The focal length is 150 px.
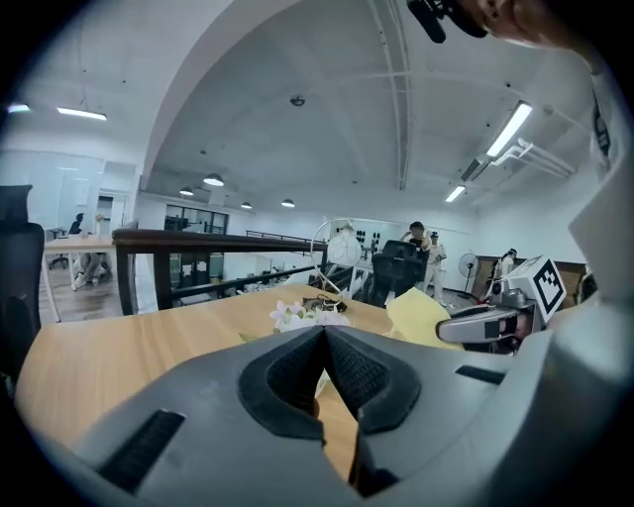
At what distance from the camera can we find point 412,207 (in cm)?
471.0

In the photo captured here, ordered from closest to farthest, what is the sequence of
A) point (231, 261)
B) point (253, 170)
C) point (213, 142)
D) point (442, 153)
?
point (442, 153), point (213, 142), point (253, 170), point (231, 261)

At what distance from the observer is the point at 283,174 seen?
17.648ft

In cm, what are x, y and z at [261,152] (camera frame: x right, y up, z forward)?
(-178.1, 304.7, 388.5)

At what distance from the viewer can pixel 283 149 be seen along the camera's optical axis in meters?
3.69

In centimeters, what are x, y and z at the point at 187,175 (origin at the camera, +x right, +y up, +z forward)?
(-533.9, 313.4, 448.6)

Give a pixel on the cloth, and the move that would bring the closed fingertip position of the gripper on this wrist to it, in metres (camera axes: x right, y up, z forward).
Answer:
[420,315], offset (0.121, -0.027, 0.052)

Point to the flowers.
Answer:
(304, 313)

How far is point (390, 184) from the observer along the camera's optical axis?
489.4 cm

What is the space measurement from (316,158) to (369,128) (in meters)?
1.98

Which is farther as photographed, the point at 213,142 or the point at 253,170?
the point at 253,170

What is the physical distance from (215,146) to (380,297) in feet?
17.84

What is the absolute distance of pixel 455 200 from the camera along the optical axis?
4.00 meters

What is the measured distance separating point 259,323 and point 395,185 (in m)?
5.92

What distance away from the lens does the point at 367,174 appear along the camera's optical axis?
4.56m

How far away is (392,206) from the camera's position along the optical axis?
16.343ft

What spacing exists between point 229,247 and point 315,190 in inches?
233.32

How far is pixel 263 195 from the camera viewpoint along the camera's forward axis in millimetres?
6529

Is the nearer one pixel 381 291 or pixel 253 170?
pixel 381 291
